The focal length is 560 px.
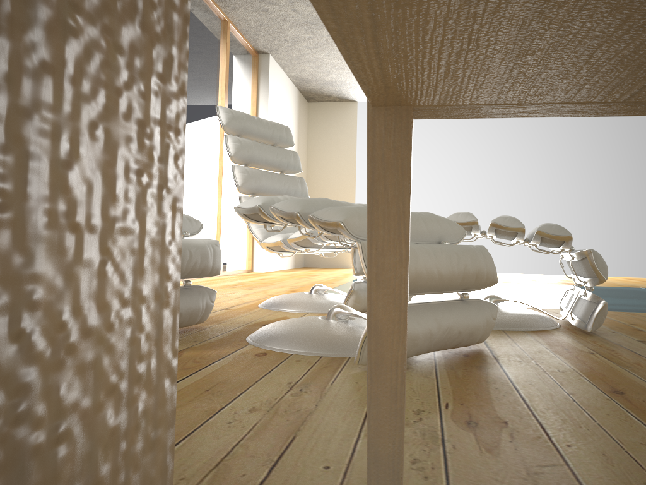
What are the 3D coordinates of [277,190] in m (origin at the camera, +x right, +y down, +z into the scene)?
(-0.23, -0.18, 2.85)

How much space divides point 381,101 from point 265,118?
5.99 metres

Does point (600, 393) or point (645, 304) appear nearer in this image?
point (600, 393)

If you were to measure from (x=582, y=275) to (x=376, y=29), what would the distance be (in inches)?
81.0

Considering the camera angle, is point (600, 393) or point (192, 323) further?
point (192, 323)

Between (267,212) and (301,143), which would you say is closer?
(267,212)

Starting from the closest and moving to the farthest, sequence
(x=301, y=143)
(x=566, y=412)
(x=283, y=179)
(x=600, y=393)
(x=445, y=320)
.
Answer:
1. (x=566, y=412)
2. (x=600, y=393)
3. (x=445, y=320)
4. (x=283, y=179)
5. (x=301, y=143)

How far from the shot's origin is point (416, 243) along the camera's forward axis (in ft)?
5.09

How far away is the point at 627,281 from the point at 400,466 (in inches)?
257

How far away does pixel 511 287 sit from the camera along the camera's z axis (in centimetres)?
464

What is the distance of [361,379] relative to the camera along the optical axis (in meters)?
1.21

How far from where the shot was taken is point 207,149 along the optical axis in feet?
16.1

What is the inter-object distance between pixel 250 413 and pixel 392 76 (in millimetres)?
733

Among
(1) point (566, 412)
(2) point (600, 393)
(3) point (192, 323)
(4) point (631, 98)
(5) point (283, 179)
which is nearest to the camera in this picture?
(4) point (631, 98)

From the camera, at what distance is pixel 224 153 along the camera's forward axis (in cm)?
529

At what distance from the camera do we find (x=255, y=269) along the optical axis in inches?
244

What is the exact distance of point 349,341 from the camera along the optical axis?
1.50 m

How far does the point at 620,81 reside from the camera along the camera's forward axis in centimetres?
35

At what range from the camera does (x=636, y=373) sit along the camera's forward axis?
4.38 ft

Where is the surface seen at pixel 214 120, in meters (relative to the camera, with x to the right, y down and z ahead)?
(-0.98, -0.96, 5.08)

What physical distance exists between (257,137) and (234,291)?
1052 millimetres

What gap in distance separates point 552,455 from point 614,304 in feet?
9.12

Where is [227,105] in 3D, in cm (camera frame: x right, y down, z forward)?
(-91, -114, 534)
